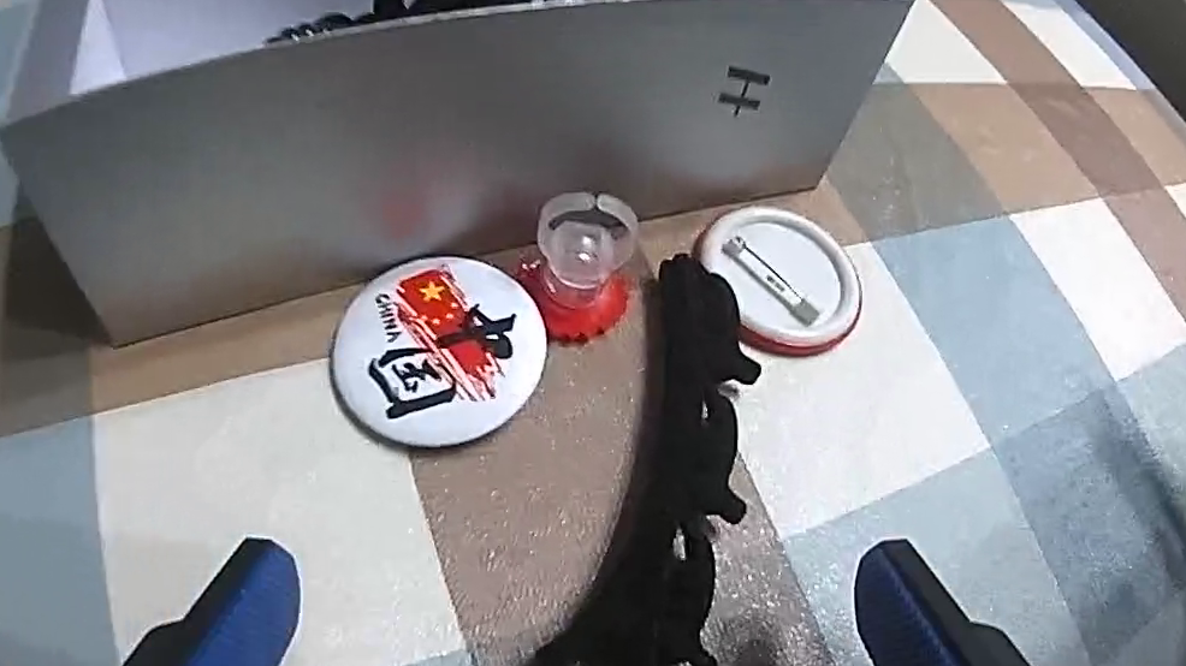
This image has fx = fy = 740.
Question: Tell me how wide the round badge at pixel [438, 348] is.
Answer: 4.2 centimeters.

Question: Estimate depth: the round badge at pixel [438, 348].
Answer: 14.1 centimeters.

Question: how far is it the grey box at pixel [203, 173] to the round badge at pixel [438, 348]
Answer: 5.5 centimeters.

